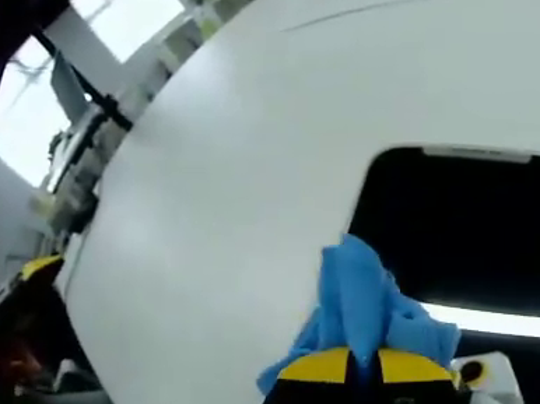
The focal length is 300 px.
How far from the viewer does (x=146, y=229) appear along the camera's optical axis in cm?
33.4

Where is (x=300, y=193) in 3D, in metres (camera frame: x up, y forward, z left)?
(0.006, 0.210, -0.021)

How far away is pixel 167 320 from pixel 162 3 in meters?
5.921

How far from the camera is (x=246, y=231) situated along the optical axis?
222 mm

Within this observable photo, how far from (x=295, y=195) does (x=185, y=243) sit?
0.391 feet

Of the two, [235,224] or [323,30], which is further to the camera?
[323,30]

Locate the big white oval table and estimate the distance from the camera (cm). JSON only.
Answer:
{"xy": [249, 155], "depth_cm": 27.7}

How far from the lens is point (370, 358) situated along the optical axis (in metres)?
0.094

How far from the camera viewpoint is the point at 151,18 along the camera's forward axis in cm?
428.1

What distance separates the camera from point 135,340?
24.4 centimetres

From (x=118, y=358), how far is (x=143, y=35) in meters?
5.493

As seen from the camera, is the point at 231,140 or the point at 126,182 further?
the point at 126,182

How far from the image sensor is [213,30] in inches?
135.44

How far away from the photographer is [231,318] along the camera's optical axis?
18.7cm

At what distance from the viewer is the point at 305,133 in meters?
0.246

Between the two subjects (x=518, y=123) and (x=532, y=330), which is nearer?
(x=532, y=330)

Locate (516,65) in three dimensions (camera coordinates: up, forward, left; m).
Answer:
(0.117, 0.154, -0.185)

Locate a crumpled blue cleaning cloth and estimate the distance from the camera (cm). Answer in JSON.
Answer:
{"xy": [361, 309], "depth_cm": 11.0}

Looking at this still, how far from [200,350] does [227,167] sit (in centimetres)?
17.0
